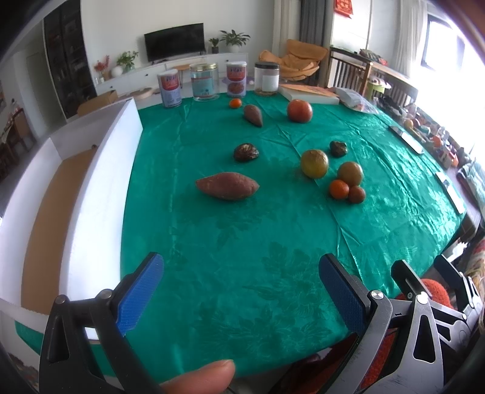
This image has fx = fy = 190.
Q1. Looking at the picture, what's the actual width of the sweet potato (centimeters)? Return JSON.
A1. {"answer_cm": 4.0}

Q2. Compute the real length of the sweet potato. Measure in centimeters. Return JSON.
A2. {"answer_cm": 9.3}

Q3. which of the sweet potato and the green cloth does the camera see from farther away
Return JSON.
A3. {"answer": "sweet potato"}

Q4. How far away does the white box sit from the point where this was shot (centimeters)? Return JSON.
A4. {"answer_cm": 19.5}

